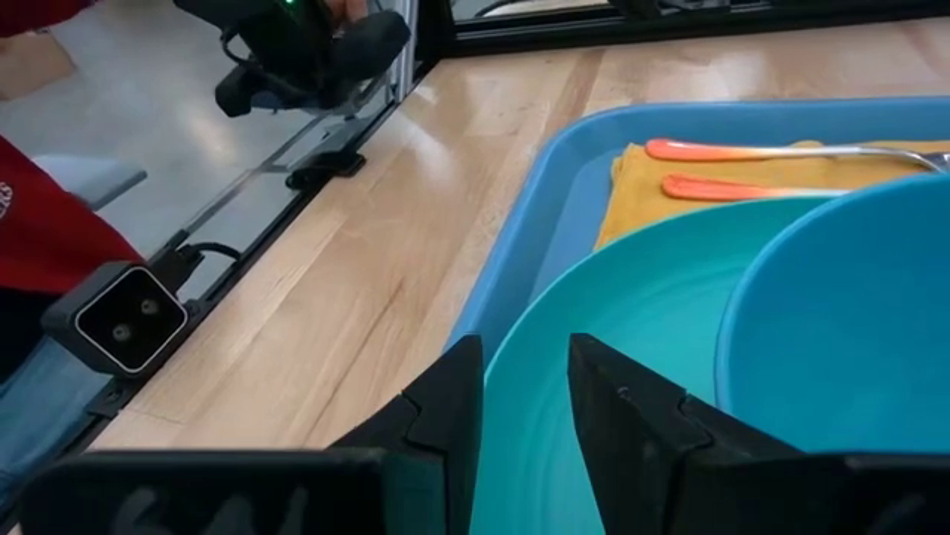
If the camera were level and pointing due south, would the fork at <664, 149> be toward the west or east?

west

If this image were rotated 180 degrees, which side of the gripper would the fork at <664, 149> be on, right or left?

left

